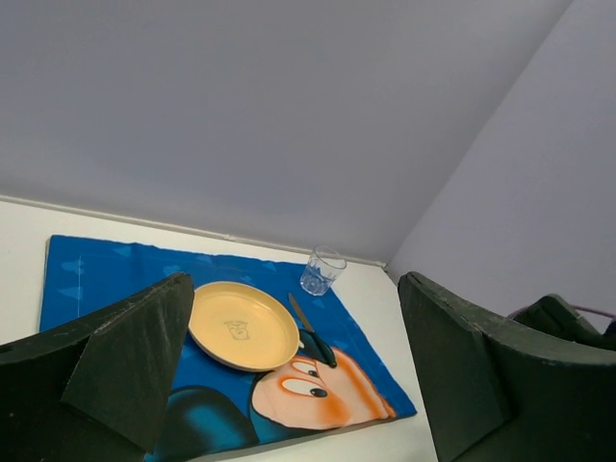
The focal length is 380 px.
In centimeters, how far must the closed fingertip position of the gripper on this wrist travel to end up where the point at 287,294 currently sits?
65.3

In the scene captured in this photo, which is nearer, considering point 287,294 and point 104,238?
point 104,238

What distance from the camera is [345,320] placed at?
2.675ft

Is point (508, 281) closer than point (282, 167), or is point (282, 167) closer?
point (282, 167)

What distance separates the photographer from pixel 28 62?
564mm

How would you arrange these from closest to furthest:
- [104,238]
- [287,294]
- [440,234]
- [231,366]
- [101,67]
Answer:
[231,366] < [101,67] < [104,238] < [287,294] < [440,234]

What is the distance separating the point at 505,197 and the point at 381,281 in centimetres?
39.0

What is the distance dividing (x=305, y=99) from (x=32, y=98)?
473 millimetres

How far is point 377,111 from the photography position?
0.858 meters

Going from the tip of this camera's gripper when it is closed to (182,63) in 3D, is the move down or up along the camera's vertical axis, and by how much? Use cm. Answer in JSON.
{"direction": "up", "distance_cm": 31.6}

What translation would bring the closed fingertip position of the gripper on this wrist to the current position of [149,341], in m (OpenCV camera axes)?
(-0.042, 0.015, -0.039)

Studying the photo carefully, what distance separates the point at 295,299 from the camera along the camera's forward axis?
788 mm

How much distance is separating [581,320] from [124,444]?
55.6 cm

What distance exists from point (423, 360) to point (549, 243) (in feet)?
2.891

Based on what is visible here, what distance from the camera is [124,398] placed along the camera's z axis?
0.096m

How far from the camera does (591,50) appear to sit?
2.701 feet

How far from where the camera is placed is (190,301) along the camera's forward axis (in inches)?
5.88

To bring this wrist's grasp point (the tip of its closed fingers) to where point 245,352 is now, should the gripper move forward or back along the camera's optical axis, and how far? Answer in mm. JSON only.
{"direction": "forward", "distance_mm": 447}

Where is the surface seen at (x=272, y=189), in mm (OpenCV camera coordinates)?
(-88, -110, 874)

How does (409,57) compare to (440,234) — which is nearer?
(409,57)

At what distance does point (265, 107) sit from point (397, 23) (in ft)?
1.039

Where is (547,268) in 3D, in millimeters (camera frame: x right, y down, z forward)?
(533, 71, 840)

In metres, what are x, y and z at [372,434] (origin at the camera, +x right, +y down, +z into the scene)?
(0.098, 0.311, 0.587)

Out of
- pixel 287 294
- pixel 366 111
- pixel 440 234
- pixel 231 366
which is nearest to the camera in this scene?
pixel 231 366

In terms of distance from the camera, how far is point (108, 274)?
1.959ft

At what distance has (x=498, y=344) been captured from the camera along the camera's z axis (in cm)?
7.6
